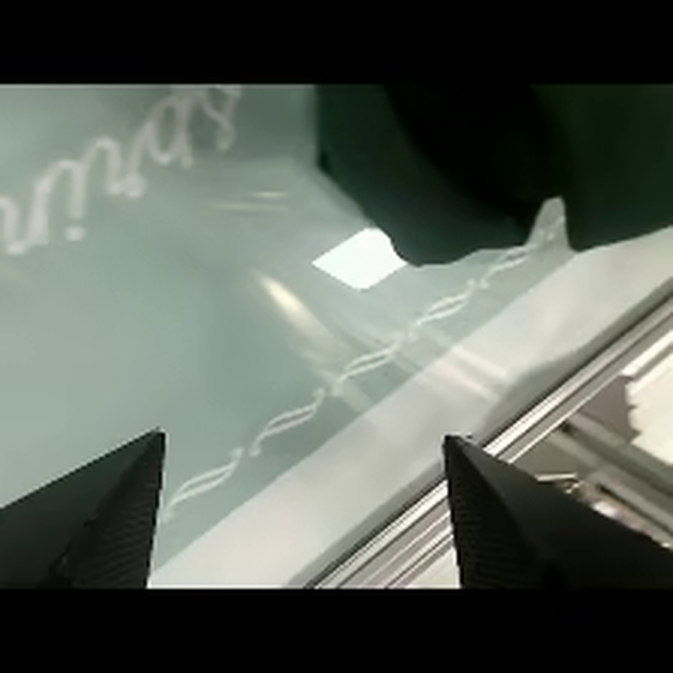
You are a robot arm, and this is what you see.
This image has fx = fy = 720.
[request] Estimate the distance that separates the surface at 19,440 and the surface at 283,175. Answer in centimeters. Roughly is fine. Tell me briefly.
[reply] They're about 11 cm apart.
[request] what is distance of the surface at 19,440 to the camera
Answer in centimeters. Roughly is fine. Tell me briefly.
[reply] Roughly 21 cm.
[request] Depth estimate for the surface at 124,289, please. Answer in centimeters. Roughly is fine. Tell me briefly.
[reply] Close to 21 cm.
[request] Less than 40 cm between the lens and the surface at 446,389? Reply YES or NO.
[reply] YES.
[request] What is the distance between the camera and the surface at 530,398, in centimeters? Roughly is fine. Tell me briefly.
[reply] Approximately 33 cm.
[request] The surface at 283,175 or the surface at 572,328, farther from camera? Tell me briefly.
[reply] Looks like the surface at 572,328.
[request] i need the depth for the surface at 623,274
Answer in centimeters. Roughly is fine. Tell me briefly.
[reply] 33 cm.
